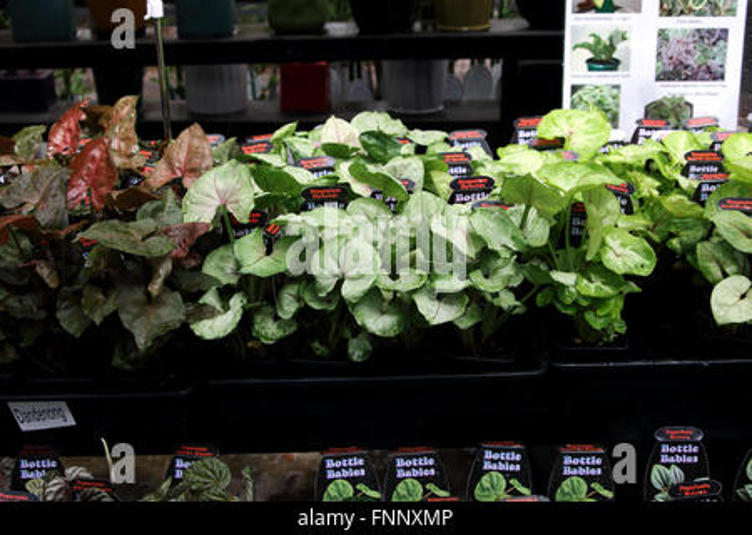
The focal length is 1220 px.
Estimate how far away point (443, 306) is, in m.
1.123
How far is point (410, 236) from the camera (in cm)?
114.4
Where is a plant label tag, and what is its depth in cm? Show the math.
Position in the image: (675, 462)
Edge pixels: (649, 500), (697, 428)
Size in the image = √((697 - 649)² + (500 - 428)²) = 87 px
True size ≈ 8.5 cm
Depth = focal length · true size / size in the image = 1220 · 8.5 / 87 = 119.2 cm
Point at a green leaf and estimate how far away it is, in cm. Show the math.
Position in the image: (129, 238)
Edge pixels: (79, 234), (174, 244)
Size in the image = √((174 - 79)² + (244 - 234)²) = 96 px
True size ≈ 8.4 cm
Depth = focal length · true size / size in the image = 1220 · 8.4 / 96 = 106.8 cm
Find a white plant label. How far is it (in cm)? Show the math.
Position in the image: (40, 415)
Edge pixels: (9, 408), (72, 417)
Size in the image = √((72 - 9)² + (417 - 408)²) = 64 px
True size ≈ 6.2 cm
Depth = focal length · true size / size in the image = 1220 · 6.2 / 64 = 118.2 cm
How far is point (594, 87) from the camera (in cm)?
159.1
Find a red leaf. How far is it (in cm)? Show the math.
Position in the image: (92, 176)
Edge pixels: (77, 206), (102, 137)
Size in the image = √((102 - 77)² + (206 - 137)²) = 73 px
True size ≈ 7.1 cm
Depth = focal length · true size / size in the image = 1220 · 7.1 / 73 = 118.7 cm
